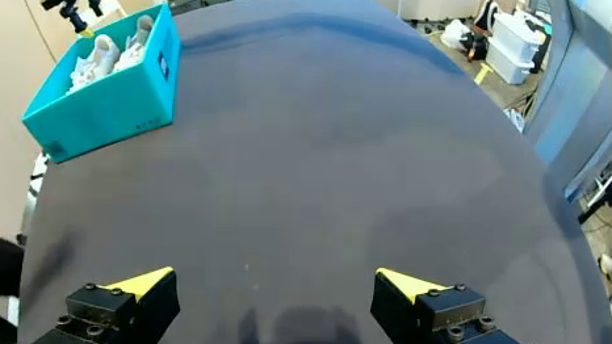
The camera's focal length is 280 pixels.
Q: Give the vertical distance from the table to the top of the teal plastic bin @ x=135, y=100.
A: ~0.137 m
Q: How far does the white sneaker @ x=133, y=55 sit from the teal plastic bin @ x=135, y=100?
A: ~0.166 m
